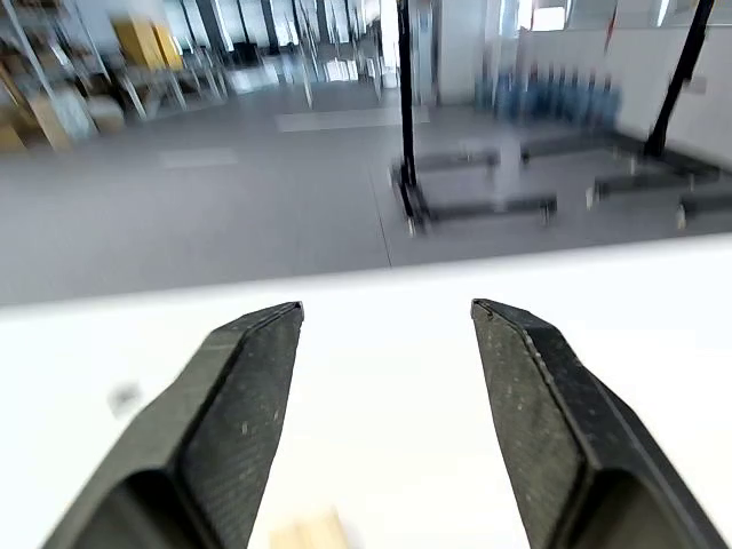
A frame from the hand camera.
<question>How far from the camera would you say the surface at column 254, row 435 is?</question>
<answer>approximately 71 mm</answer>
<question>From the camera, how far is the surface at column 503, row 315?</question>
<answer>approximately 80 mm</answer>
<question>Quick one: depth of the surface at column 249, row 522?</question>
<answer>approximately 70 mm</answer>
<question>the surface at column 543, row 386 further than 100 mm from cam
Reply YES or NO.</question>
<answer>NO</answer>
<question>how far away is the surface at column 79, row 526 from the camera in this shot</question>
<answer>approximately 51 mm</answer>
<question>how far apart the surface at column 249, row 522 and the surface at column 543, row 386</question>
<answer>approximately 63 mm</answer>
